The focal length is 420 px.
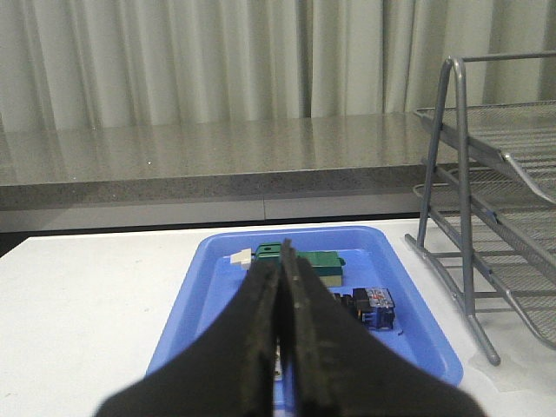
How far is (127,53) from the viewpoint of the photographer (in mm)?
1289

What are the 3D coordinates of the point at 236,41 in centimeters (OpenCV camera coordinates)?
(-12.4, -43.7, 126.2)

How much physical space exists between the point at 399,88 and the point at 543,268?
1.03 m

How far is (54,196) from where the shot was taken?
729mm

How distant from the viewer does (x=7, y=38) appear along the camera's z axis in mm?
1240

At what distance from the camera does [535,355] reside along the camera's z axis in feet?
1.30

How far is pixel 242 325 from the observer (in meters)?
0.08

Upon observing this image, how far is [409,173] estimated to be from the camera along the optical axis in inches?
27.71

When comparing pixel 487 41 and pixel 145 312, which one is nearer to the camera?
pixel 145 312

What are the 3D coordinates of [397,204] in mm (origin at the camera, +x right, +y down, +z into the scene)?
(204, 26, 731)

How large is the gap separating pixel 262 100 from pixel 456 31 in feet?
1.97

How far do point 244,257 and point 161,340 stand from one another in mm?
151

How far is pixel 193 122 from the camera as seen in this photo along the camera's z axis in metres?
1.34

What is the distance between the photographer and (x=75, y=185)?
720 mm

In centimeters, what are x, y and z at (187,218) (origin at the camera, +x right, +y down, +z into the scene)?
(-16.0, 5.1, 74.6)

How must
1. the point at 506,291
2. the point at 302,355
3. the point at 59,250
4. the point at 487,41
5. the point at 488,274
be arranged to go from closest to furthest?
the point at 302,355, the point at 506,291, the point at 488,274, the point at 59,250, the point at 487,41

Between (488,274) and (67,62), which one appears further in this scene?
(67,62)

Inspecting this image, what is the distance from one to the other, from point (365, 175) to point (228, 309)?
63.9 centimetres

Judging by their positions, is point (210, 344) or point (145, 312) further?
point (145, 312)

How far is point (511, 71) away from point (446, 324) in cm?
111.1

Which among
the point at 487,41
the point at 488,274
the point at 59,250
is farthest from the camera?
the point at 487,41

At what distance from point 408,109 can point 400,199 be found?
2.185ft

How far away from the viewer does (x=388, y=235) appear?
0.67 metres
